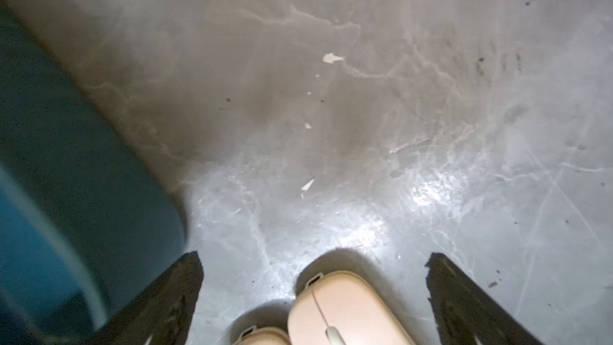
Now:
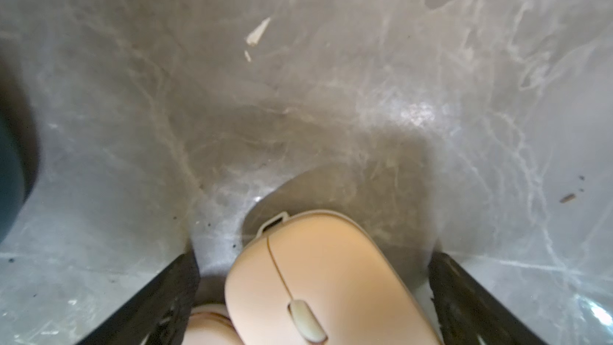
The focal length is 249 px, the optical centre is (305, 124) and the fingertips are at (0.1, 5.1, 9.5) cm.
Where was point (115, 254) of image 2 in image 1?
[214, 303]
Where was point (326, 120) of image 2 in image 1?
[342, 229]
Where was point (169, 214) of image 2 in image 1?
[250, 279]
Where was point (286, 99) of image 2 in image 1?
[320, 217]
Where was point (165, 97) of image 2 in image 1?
[258, 214]
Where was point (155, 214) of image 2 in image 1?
[242, 278]
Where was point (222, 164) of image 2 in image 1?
[283, 250]
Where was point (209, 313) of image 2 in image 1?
[271, 332]
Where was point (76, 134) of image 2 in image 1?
[209, 230]
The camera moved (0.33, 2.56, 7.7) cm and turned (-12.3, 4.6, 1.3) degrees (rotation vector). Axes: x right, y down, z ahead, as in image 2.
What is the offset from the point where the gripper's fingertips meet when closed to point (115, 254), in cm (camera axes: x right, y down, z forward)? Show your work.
Match in image 1: (214, 303)
Lens distortion: small
Corrected for the turn = (214, 303) rotated by (12.3, -4.6, -1.3) degrees = (206, 238)
Shift in x = 206 - 115 = 91 px
Pixels from centre = 206 - 305 = -99 px
Depth = (focal length * move right - pixels from centre * move ahead) / shift = (249 * 0.33 - (-99) * 7.7) / 91 = (82.17 - (-762.3)) / 91 = 844.47 / 91 = 9.3 cm
Right of the camera: about -7.1 cm
Down from the camera: about 4.5 cm
From the fingertips = (right, down, depth) - fingertips = (-7.1, 4.5, 9.3) - (0.1, 5.1, 9.5) = (-7.2, -0.6, -0.2) cm
If I closed now, would that point be between the fingertips? no
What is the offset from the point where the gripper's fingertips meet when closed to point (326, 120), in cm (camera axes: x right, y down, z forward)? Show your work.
Match in image 1: (342, 229)
Lens distortion: small, but non-square pixels can throw off triangulation
Estimated depth: about 7.8 cm
Right of the camera = (x - centre x) * depth / focal length = (326 - 305) * 7.8 / 249 = 0.7 cm
Down from the camera = (y - centre y) * depth / focal length = (120 - 124) * 7.8 / 249 = -0.1 cm
From the fingertips = (right, down, depth) - fingertips = (0.7, -0.1, 7.8) - (0.1, 5.1, 9.5) = (0.6, -5.2, -1.7) cm
If I closed now, would that point be between the fingertips? no
